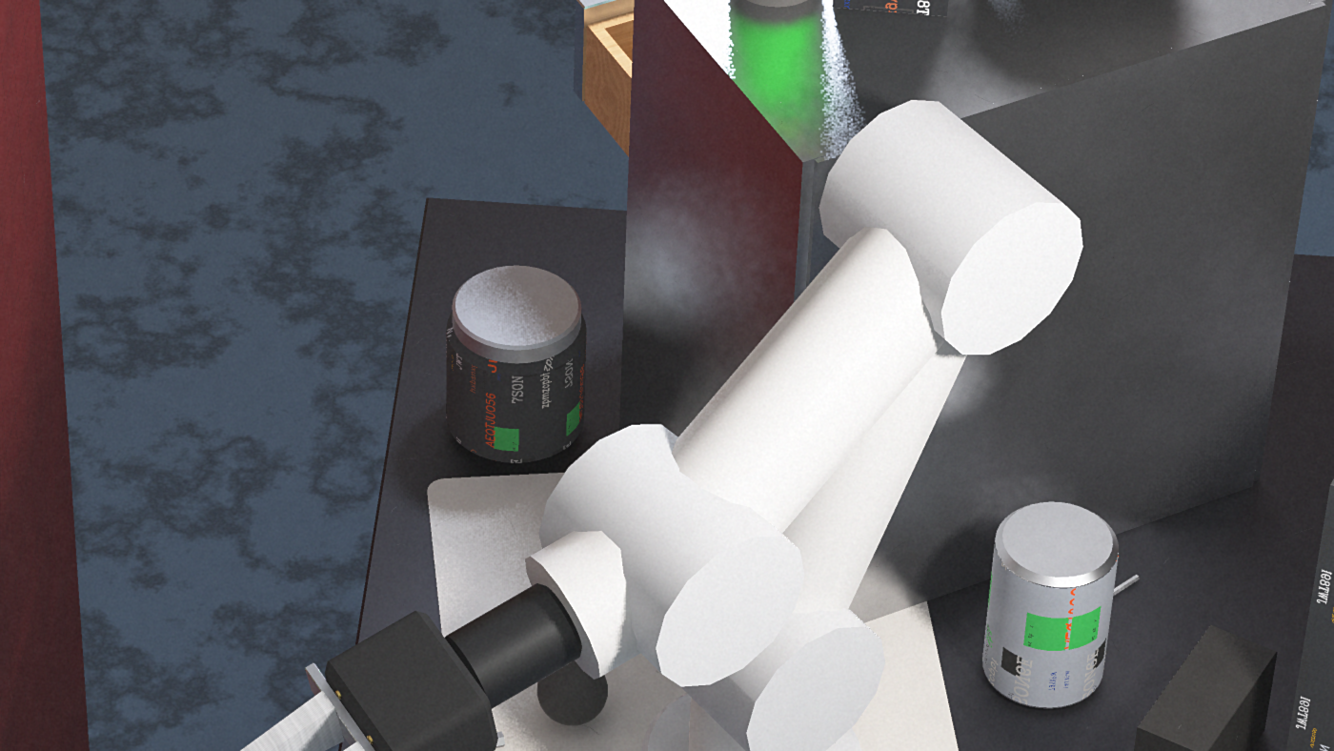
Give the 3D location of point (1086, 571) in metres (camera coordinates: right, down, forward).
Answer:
(0.249, 0.116, 2.882)

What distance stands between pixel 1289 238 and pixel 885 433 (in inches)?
15.30

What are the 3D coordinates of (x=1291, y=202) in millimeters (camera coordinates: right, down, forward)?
(379, -105, 2948)

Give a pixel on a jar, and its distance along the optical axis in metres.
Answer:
(515, 364), 3.043 metres

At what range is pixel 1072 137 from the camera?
2.816m

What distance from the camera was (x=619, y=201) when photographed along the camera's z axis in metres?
4.388

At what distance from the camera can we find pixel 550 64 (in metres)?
4.536

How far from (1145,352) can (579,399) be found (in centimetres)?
37.1

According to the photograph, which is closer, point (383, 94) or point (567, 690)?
point (567, 690)

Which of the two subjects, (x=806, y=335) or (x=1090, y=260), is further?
(x=1090, y=260)

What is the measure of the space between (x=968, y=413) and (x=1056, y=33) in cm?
24.8

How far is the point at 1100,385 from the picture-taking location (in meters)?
2.968

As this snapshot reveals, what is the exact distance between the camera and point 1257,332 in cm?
301.0

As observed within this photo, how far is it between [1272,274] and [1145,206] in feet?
0.448

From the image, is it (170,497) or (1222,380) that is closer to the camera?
(1222,380)

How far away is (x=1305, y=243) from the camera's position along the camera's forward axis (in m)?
4.375

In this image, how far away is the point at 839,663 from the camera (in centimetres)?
276.7

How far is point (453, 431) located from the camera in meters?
3.106
